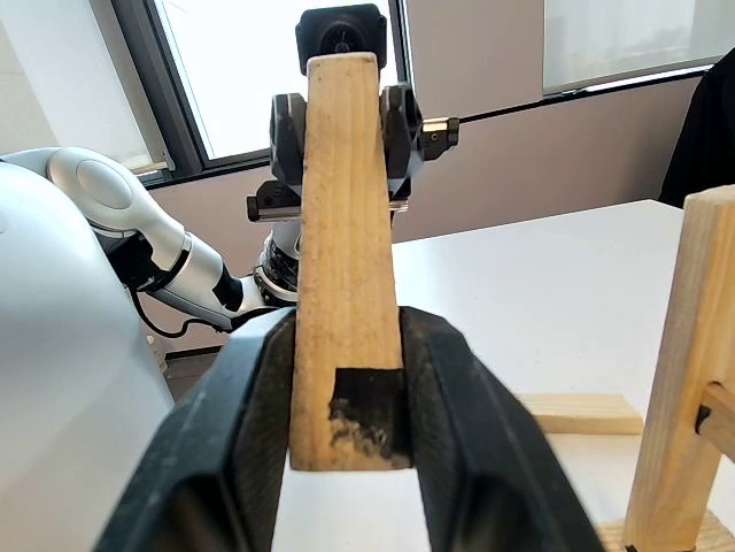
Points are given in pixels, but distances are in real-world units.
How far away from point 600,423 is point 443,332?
1.076 feet

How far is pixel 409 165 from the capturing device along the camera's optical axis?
0.13 metres

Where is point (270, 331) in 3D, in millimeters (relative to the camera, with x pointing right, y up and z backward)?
(-20, -8, -77)

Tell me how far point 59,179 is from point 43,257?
0.10 metres

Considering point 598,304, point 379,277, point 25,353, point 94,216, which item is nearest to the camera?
point 379,277

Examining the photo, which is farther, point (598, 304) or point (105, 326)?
point (598, 304)

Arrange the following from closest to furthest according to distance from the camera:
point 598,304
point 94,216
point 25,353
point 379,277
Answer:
point 379,277 < point 25,353 < point 94,216 < point 598,304

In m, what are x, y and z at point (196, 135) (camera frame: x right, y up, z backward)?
(-0.619, 0.599, -1.311)

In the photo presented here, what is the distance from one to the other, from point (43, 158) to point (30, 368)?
175mm

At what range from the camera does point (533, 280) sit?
563mm

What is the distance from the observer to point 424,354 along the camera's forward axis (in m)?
0.07

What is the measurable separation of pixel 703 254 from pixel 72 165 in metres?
0.41

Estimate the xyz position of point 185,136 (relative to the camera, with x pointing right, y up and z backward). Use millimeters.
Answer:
(-654, 588, -1296)

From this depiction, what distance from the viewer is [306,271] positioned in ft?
0.32

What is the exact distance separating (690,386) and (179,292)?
1.333 feet

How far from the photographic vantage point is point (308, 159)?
0.407 ft

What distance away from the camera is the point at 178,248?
354 mm

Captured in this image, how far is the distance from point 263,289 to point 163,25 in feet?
4.28

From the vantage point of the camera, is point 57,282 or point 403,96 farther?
point 57,282

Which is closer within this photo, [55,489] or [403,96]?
[403,96]

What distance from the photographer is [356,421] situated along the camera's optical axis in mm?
78

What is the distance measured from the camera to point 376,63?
5.66 inches

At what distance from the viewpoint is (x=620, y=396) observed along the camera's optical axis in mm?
336
